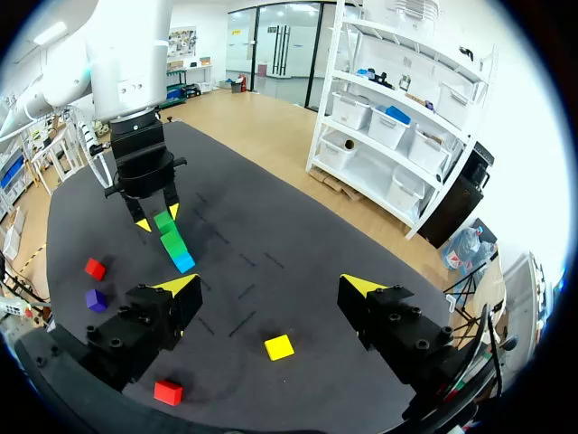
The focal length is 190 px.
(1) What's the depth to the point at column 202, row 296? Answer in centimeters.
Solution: 26.8
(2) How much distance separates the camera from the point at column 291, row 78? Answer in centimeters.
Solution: 291.7
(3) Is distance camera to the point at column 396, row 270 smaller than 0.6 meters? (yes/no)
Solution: Yes.
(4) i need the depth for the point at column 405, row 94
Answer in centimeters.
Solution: 90.5
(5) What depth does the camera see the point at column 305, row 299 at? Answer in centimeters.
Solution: 28.4
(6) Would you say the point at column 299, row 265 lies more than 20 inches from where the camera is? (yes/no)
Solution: No.
